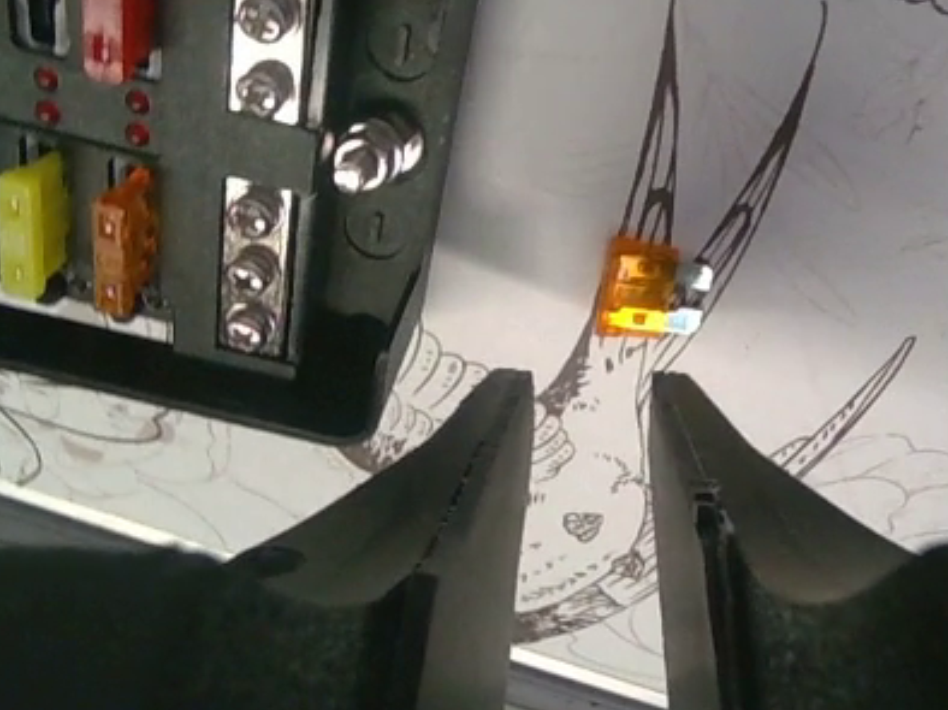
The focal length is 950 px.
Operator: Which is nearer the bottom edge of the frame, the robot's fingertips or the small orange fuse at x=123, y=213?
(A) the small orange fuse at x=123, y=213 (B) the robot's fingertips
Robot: B
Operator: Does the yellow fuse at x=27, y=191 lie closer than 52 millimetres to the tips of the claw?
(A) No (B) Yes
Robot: A
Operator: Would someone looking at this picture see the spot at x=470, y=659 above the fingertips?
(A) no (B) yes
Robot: A
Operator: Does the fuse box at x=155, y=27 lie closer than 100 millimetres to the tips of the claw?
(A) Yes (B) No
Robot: A
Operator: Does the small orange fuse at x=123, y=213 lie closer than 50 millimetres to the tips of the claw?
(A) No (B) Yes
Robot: A
